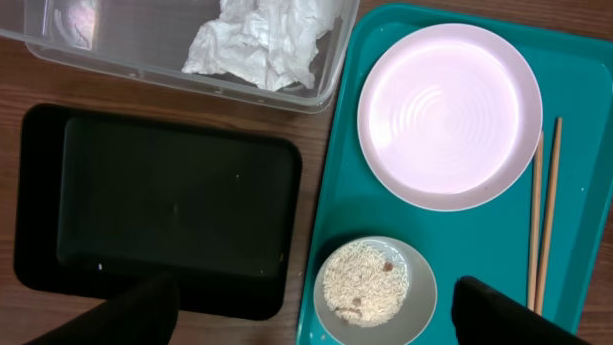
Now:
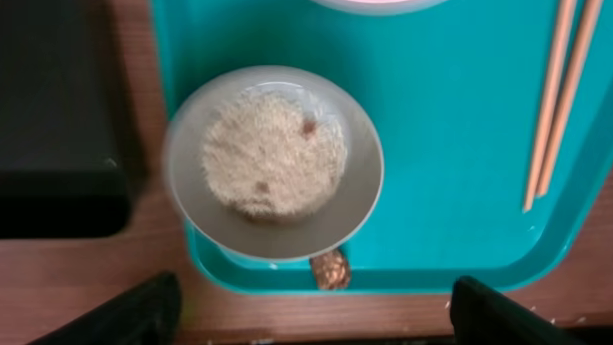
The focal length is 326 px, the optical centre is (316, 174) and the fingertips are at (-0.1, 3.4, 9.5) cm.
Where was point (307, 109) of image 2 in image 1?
[388, 257]
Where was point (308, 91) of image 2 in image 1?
[391, 247]
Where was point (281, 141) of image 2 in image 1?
[372, 274]
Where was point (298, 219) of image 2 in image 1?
[374, 325]
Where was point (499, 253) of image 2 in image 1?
out of view
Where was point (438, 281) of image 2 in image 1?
out of view
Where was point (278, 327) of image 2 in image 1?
out of view
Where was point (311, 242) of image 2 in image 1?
[383, 342]
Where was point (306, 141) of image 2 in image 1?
[386, 276]
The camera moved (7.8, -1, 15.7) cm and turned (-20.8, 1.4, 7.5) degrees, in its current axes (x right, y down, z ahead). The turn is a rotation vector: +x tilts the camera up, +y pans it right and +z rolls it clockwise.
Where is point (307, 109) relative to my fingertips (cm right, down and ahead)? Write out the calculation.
Same point in image 1: (388, 257)
Lens distortion: small
With the camera's turn undone = (388, 257) rotated by (20.8, -1.4, -7.5) degrees = (381, 128)
Disparity in x = 381 − 307 = 74 px
Pixels from centre = 381 − 316 = 65 px
Depth = (focal length × move right − pixels from centre × move ahead) ÷ disparity = (326 × 7.8 − 65 × 15.7) ÷ 74 = (2542.8 − 1020.5) ÷ 74 = 1522.3 ÷ 74 = 20.6 cm
Right of the camera = (x − centre x) × depth ÷ focal length = (307 − 316) × 20.6 ÷ 326 = -0.6 cm
Down from the camera = (y − centre y) × depth ÷ focal length = (109 − 174) × 20.6 ÷ 326 = -4.1 cm
Offset = (right, down, depth) − fingertips = (-0.6, -4.1, 20.6) − (-0.1, 3.4, 9.5) = (-0.5, -7.5, 11.1) cm
Between the fingers? no
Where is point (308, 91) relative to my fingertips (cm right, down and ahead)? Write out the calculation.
Same point in image 1: (391, 247)
Lens distortion: small
With the camera's turn undone = (391, 247) rotated by (20.8, -1.4, -7.5) degrees = (383, 118)
Disparity in x = 383 − 308 = 75 px
Pixels from centre = 383 − 316 = 67 px
Depth = (focal length × move right − pixels from centre × move ahead) ÷ disparity = (326 × 7.8 − 67 × 15.7) ÷ 75 = (2542.8 − 1051.9) ÷ 75 = 1490.9 ÷ 75 = 19.9 cm
Right of the camera = (x − centre x) × depth ÷ focal length = (308 − 316) × 19.9 ÷ 326 = -0.5 cm
Down from the camera = (y − centre y) × depth ÷ focal length = (91 − 174) × 19.9 ÷ 326 = -5.1 cm
Offset = (right, down, depth) − fingertips = (-0.5, -5.1, 19.9) − (-0.1, 3.4, 9.5) = (-0.4, -8.5, 10.4) cm
Between the fingers? no
